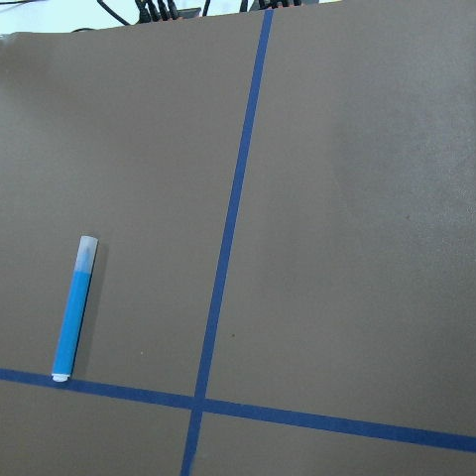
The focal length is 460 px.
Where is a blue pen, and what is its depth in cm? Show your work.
Pixel: (72, 317)
Edge pixels: (60, 381), (89, 237)
Size in pixels = sqrt((89 - 60)^2 + (381 - 237)^2) = 147 px
Real size ≈ 13.2 cm
Distance from the camera = focal length * real size / size in pixels = 460 * 13.2 / 147 = 41.3 cm
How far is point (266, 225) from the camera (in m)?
0.409
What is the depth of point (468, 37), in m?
0.416
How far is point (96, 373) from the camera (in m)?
0.405
